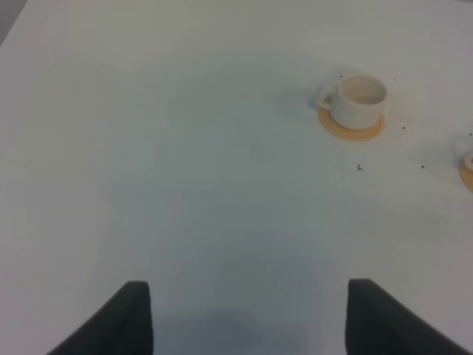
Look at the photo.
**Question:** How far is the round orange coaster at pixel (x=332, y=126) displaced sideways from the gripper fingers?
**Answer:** 4.0 in to the right

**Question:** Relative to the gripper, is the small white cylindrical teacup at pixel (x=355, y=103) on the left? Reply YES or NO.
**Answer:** NO

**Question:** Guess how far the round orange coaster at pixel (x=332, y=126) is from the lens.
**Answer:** Approx. 19.6 in

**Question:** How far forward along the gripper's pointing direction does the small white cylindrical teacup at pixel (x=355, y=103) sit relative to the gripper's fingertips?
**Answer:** Approx. 14.0 in

